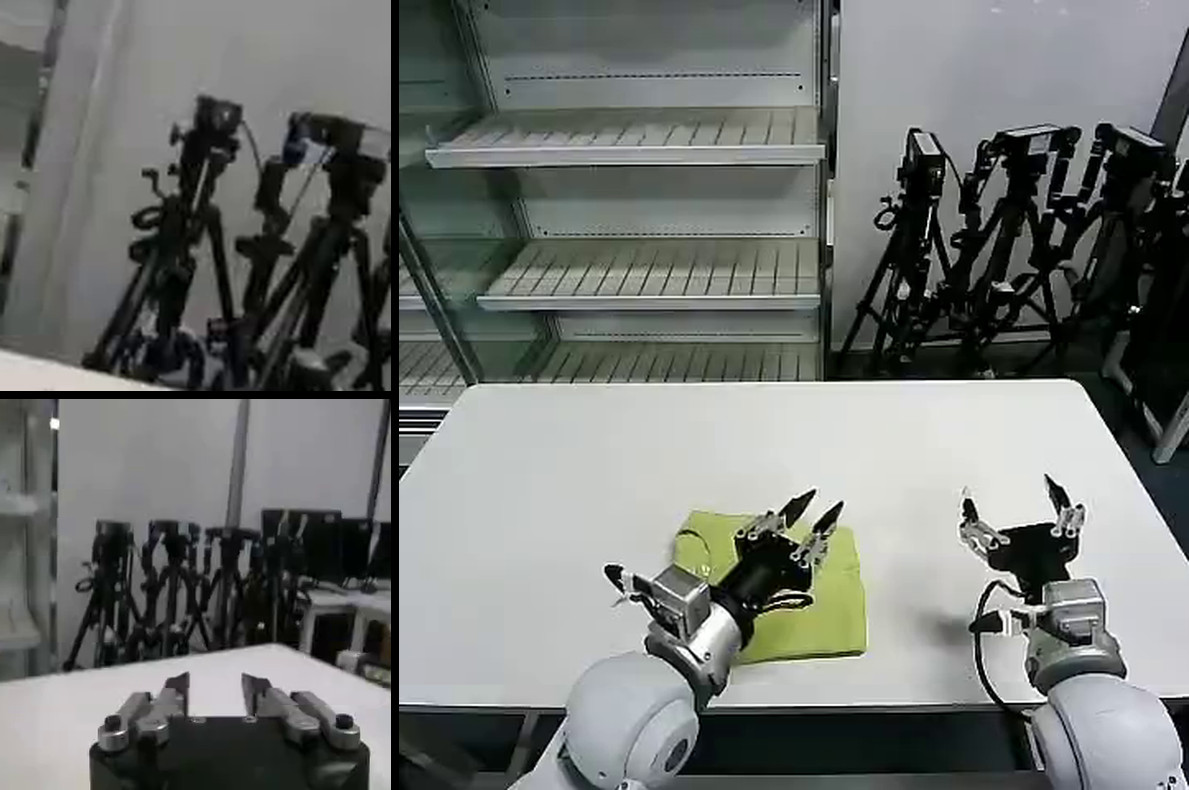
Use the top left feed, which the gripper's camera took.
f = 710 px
**From where this photo was taken, how far away is the spot at pixel (104, 258)?**
1.56 meters

**In this picture, how far from the camera is the spot at pixel (143, 16)?**
1.54 meters

**So how far is the spot at pixel (159, 63) from the spot at pixel (192, 159)?**
0.46 meters

**Give the depth of the spot at pixel (192, 159) relative to the camera.**
1.17 meters

